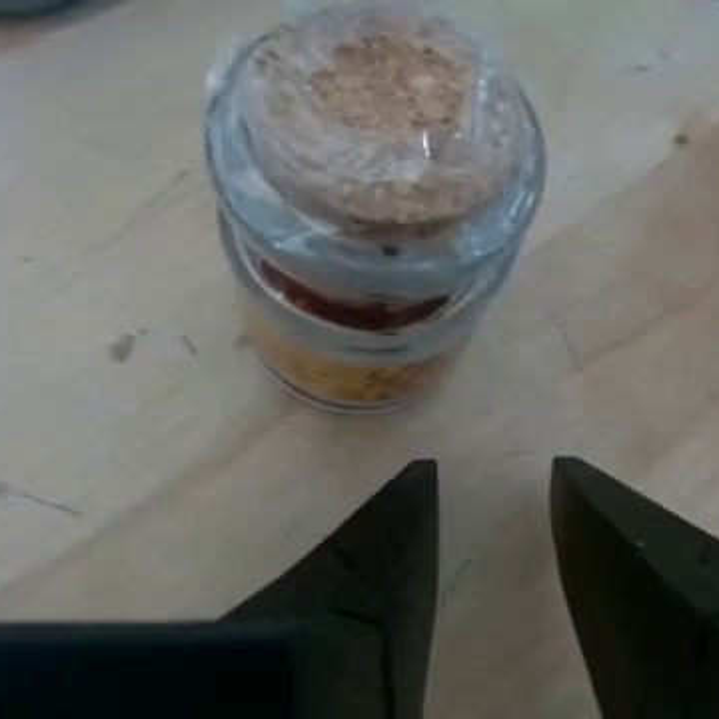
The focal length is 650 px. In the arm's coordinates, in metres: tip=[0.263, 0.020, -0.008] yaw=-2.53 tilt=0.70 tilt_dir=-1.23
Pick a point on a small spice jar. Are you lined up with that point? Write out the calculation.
Small spice jar: pixel (376, 138)
Spot straight below the gripper: (484, 480)
Gap right in the picture ≈ -0.026 m
Gap up in the picture ≈ 0.027 m
Picture right, in the arm's axes = (cos(yaw), sin(yaw)) = (cos(-2.53), sin(-2.53)) = (-0.819, -0.574)
Picture up, in the arm's axes = (-sin(yaw), cos(yaw)) = (0.574, -0.819)
Move = gap right * picture right + gap up * picture up = -0.026 * (-0.819, -0.574) + 0.027 * (0.574, -0.819) = (0.037, -0.007) m
Target = tip + move = (0.263, 0.020) + (0.037, -0.007) = (0.300, 0.013) m
Distance to move = sqrt(0.037^2 + (-0.007)^2) = 0.038 m
Lined up (within 0.02 m)? 0.038 >= 0.02, so no
